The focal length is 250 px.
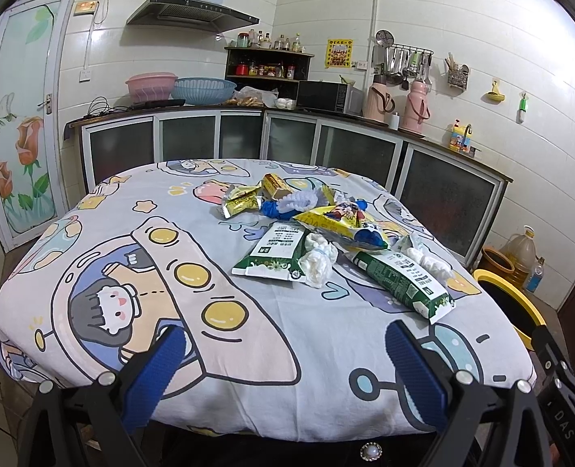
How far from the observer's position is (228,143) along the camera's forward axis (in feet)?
5.83

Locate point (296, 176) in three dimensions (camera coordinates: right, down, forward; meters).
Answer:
(0.026, -0.172, 0.738)

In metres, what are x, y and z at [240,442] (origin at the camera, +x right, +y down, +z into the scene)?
(-0.040, 0.175, 0.153)

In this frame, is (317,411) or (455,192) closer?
(317,411)

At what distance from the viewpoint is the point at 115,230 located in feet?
1.12

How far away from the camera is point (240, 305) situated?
0.823 ft

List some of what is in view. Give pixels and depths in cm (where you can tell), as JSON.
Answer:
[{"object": "yellow-rimmed black bin", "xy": [509, 300]}, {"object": "yellow snack bag", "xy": [340, 223], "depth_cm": 32.9}, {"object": "cartoon-print tablecloth", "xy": [245, 365], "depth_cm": 18.9}]

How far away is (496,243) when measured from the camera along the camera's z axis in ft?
4.78

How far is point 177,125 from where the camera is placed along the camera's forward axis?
1360 millimetres

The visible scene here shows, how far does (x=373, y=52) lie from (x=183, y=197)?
2079 mm

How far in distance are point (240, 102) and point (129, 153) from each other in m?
1.01

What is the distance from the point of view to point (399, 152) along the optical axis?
133.0 cm

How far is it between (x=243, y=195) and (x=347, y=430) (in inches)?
15.99

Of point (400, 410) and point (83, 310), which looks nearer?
point (400, 410)

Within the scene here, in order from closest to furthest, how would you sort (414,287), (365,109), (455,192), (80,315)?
(80,315) → (414,287) → (455,192) → (365,109)

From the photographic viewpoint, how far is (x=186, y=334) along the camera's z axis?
20.9cm

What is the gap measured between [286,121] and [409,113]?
91.9 cm

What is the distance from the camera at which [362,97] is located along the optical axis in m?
1.76
